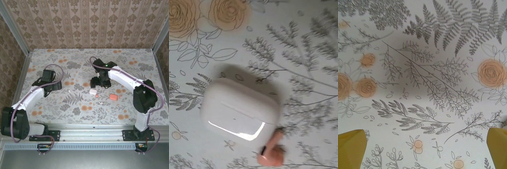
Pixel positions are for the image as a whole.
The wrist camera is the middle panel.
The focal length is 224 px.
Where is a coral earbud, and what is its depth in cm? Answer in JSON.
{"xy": [272, 150], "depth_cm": 18.2}
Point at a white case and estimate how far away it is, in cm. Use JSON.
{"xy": [240, 112], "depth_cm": 16.3}
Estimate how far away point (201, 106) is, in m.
0.171
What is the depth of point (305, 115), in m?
0.177
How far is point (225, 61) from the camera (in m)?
0.173
